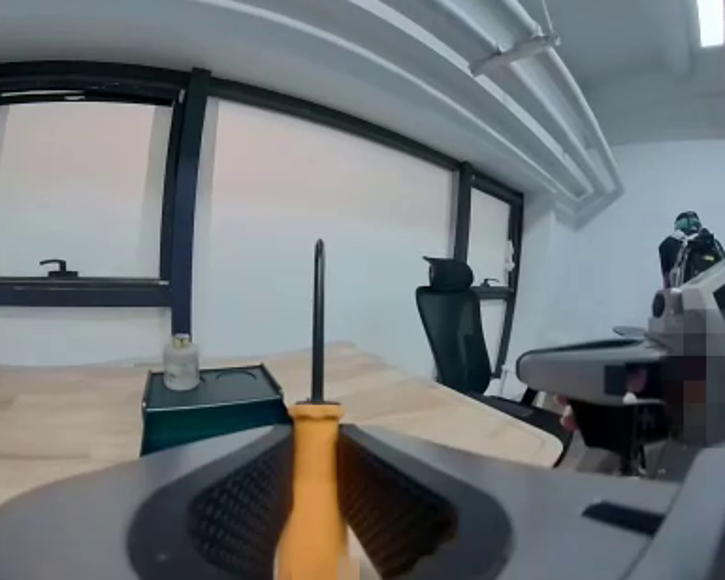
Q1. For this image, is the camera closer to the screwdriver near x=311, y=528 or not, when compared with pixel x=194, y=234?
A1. yes

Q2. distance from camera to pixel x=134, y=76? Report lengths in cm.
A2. approx. 66.5 centimeters

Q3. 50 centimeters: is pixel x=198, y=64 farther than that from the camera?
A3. yes

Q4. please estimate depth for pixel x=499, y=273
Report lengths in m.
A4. approx. 2.388 meters

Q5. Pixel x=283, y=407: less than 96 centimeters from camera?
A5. yes

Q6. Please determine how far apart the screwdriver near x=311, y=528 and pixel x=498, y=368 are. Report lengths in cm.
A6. approx. 289.1 centimeters

